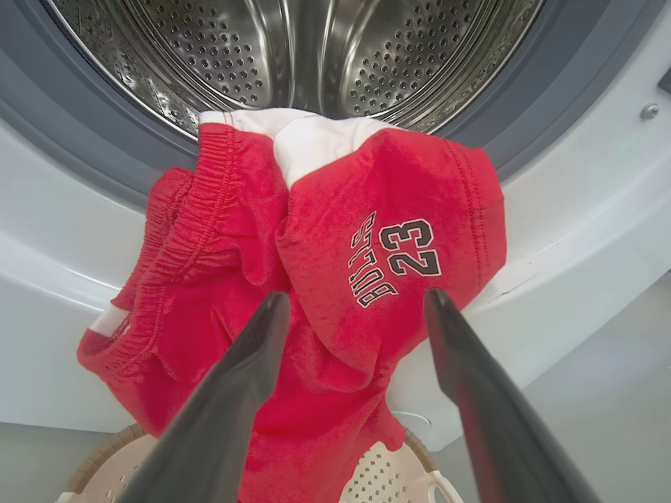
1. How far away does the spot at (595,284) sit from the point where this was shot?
23.1 centimeters
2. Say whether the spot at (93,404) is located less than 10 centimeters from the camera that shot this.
No
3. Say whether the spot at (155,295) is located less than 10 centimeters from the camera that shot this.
No
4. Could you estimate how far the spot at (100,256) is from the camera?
22.4 centimeters
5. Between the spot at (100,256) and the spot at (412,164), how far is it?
20.2 centimeters
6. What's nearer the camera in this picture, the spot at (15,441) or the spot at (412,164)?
The spot at (412,164)
